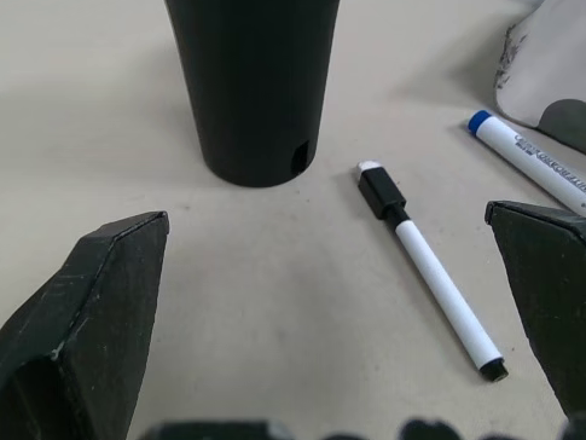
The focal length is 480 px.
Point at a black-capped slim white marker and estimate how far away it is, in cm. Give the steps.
Pixel: (386, 201)
Opposite edges: (362, 162), (497, 380)
Size in the image = √((497 − 362)² + (380 − 162)²) = 256 px
Actual size ≈ 9.5 cm
Depth = focal length × actual size / size in the image = 480 × 9.5 / 256 = 17.8 cm
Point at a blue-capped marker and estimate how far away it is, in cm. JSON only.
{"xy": [526, 156], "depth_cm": 21.0}
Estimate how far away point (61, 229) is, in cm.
18.8
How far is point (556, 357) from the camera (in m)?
0.081
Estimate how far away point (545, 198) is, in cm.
20.6
